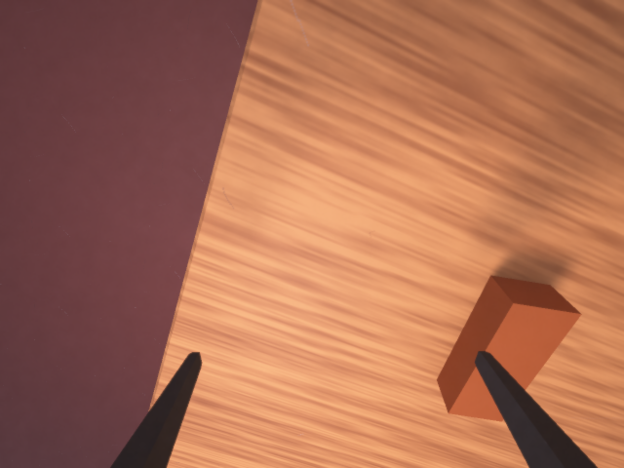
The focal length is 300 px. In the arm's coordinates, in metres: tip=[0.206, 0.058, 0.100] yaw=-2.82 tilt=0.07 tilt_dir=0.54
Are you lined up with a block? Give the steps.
Block: pixel (510, 335)
Going straight down, the gripper lands at: (337, 288)
Gap right in the picture ≈ 0.072 m
Gap up in the picture ≈ -0.007 m
Picture right, in the arm's axes = (cos(yaw), sin(yaw)) = (cos(-2.82), sin(-2.82)) = (-0.949, -0.316)
Picture up, in the arm's axes = (-sin(yaw), cos(yaw)) = (0.316, -0.949)
Move = gap right · picture right + gap up · picture up = 0.072 · (-0.949, -0.316) + (-0.007) · (0.316, -0.949) = (-0.071, -0.016) m
Goal = tip + move = (0.206, 0.058) + (-0.071, -0.016) = (0.135, 0.042) m
Length of the move = √((-0.071)² + (-0.016)²) = 0.073 m
Lined up (within 0.02 m)? 0.073 ≥ 0.02, so no
